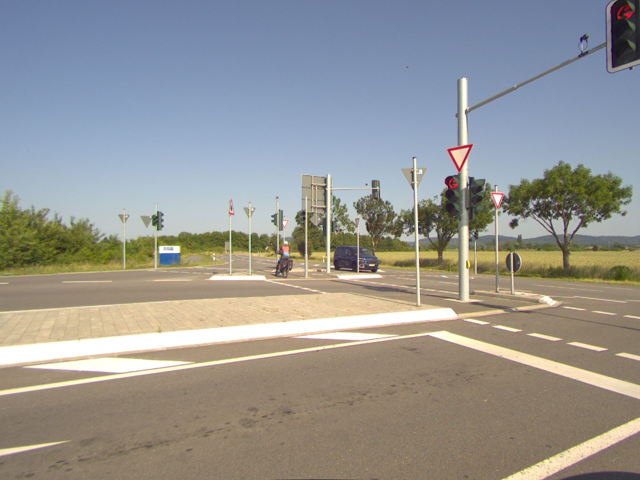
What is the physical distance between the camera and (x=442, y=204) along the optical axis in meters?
11.1

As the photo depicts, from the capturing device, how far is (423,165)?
29.7 feet

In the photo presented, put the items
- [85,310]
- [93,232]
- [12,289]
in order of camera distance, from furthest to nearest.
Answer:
[93,232], [12,289], [85,310]

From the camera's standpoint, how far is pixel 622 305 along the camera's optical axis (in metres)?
10.2

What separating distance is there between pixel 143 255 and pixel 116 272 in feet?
102

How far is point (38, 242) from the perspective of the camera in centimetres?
3065

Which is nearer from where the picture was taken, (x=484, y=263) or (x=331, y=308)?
(x=331, y=308)

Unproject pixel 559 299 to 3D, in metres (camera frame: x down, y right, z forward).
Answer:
(1.62, 6.85, 11.28)

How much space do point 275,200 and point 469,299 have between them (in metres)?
14.0

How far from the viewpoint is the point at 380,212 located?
195 ft

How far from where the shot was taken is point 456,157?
36.7ft

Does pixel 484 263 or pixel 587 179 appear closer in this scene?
pixel 587 179

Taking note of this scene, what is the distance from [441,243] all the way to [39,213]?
40455mm

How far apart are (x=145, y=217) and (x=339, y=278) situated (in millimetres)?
13809

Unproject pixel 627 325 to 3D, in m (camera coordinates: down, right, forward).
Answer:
(1.58, 5.88, 7.54)

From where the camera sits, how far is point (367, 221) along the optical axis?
2334 inches

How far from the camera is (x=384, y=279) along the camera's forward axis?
1729 centimetres

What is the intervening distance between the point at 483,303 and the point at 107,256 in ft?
123

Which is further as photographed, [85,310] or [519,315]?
[519,315]

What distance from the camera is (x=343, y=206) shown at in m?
73.6

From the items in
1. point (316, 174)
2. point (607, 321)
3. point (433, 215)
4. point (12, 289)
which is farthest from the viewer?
point (433, 215)

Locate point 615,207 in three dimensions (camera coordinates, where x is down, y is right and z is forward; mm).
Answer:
(-2581, 24415, 32645)

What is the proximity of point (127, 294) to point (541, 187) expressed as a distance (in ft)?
108
